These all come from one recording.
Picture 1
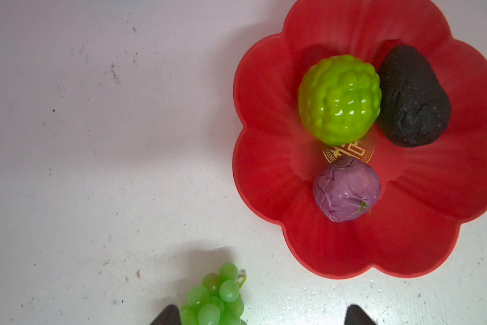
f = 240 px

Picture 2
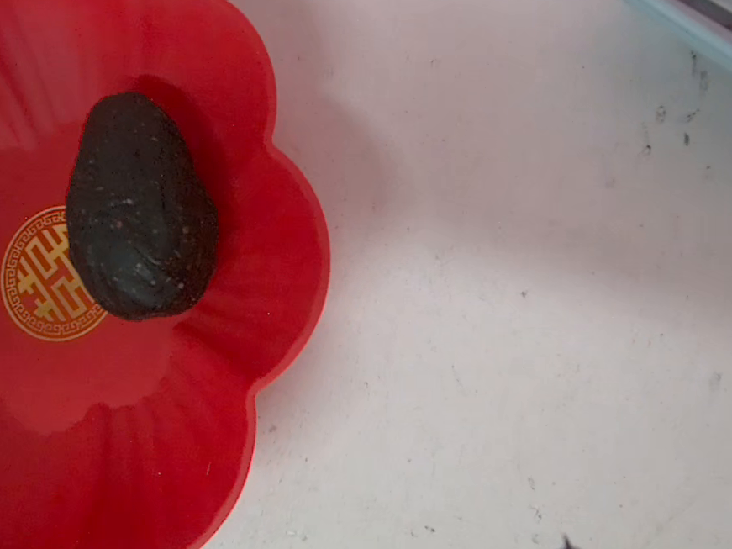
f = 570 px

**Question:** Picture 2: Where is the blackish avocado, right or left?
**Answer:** left

